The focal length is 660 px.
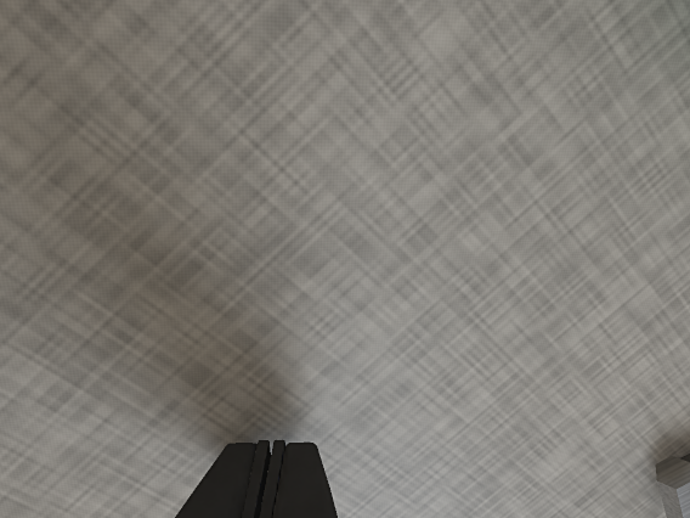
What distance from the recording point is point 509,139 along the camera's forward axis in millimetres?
102

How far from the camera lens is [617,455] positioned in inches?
5.56

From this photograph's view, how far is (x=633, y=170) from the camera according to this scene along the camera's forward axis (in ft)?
0.358

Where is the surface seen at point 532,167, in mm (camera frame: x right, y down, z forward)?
(30, -15, 105)

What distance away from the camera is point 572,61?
9.8 centimetres

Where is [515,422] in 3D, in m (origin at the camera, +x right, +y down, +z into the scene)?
(0.034, 0.033, 0.130)

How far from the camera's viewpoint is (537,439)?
134mm

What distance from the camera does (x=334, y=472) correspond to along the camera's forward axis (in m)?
0.126

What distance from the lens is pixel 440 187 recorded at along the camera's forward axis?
0.339 ft

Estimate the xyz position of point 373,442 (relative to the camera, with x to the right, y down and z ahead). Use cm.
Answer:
(0.5, 3.4, 12.5)

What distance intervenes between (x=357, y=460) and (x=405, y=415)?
0.042ft

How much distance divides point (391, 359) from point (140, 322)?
0.042 metres

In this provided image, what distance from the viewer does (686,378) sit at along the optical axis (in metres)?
0.135

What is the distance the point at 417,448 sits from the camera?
5.03 inches
